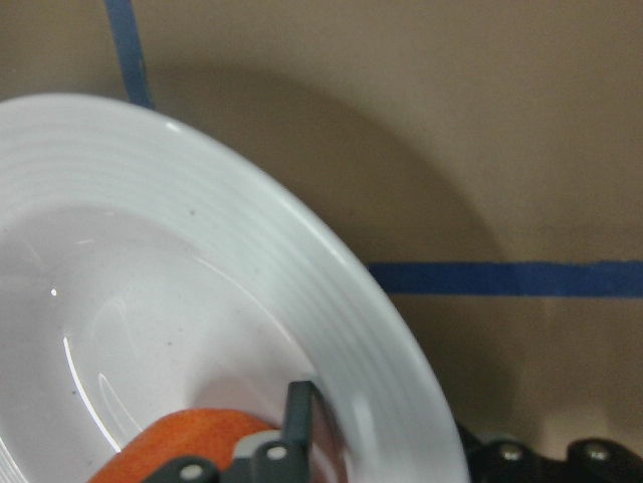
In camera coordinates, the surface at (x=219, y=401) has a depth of 164 mm.
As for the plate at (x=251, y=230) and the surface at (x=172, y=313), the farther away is the surface at (x=172, y=313).
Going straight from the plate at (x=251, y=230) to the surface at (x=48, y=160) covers 68 mm.
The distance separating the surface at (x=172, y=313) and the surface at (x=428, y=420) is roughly 94 mm.
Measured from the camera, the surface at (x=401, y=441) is 120 mm away.
